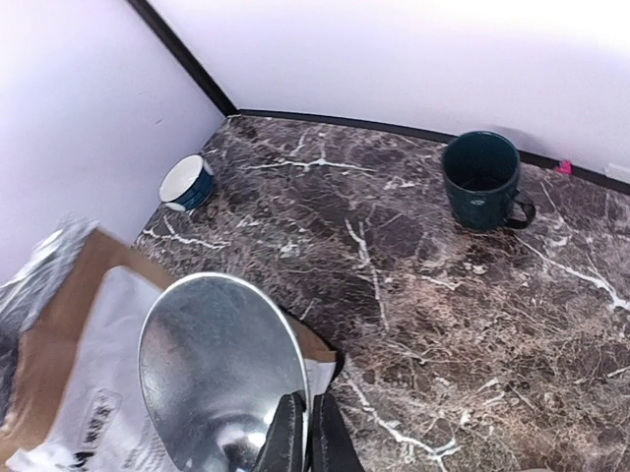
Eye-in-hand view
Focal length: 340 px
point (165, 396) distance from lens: 0.117 meters
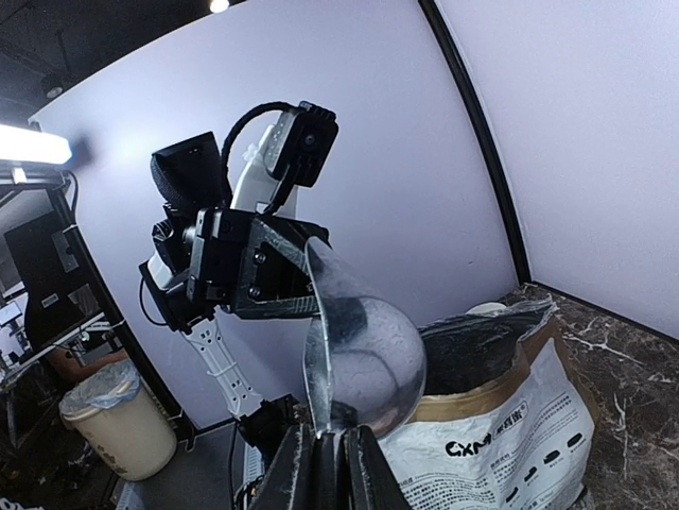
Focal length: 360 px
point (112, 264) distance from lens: 0.742 meters
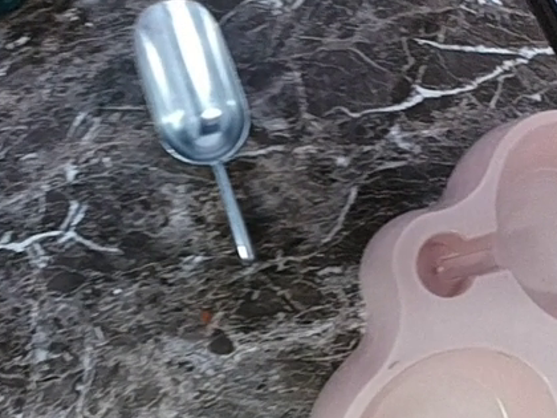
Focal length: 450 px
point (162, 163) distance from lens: 0.310 meters
